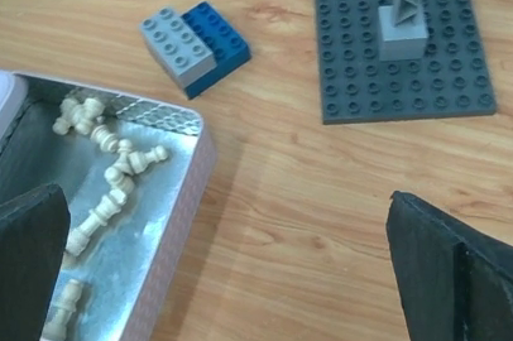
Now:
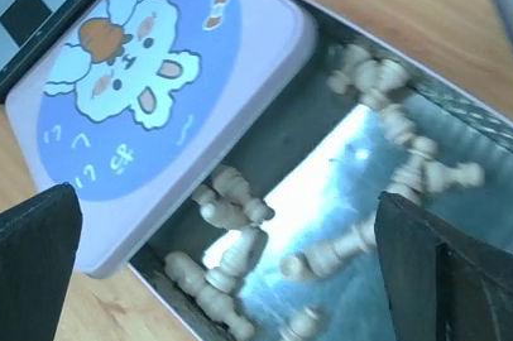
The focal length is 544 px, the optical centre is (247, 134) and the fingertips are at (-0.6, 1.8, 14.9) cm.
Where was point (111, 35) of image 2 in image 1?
out of view
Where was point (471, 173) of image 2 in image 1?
[159, 152]
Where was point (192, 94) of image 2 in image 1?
out of view
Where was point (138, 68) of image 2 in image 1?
out of view
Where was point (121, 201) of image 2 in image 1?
out of view
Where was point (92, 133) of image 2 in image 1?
out of view
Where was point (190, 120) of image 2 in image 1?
out of view
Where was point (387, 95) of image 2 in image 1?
[93, 120]
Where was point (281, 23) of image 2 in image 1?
[1, 85]
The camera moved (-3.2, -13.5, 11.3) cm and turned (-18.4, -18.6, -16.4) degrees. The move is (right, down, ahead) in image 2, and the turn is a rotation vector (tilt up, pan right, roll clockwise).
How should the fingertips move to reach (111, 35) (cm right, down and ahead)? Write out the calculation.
In image 1: out of view, so can't triangulate
Estimated depth ~ 35.9 cm
Right of the camera = (x - centre x) * depth / focal length = (111 - 247) * 35.9 / 544 = -9.0 cm
Down from the camera = (y - centre y) * depth / focal length = (35 - 134) * 35.9 / 544 = -6.5 cm
From the fingertips = (right, down, depth) - fingertips = (-9.0, -6.5, 35.9) - (-0.6, 1.8, 14.9) = (-8.4, -8.3, 21.0) cm
Between the fingers? no
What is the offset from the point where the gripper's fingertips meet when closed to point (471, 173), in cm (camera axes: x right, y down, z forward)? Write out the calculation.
In image 1: (159, 152)
Lens distortion: small
With the camera's turn undone = (159, 152) rotated by (18.4, 18.6, 16.4) degrees = (361, -27)
Disparity in y = -27 - 173 = -200 px
Pixels from centre = -27 - 134 = -161 px
Depth = (focal length * move down - pixels from centre * move ahead) / disparity = (544 * (-13.5) - (-161) * 11.3) / (-200) = (-7344 - (-1819.3)) / (-200) = -5524.7 / (-200) = 27.6 cm
Right of the camera = (x - centre x) * depth / focal length = (471 - 247) * 27.6 / 544 = 11.4 cm
Down from the camera = (y - centre y) * depth / focal length = (173 - 134) * 27.6 / 544 = 2.0 cm
From the fingertips = (right, down, depth) - fingertips = (11.4, 2.0, 27.6) - (-0.6, 1.8, 14.9) = (12.0, 0.2, 12.7) cm
Between the fingers? no
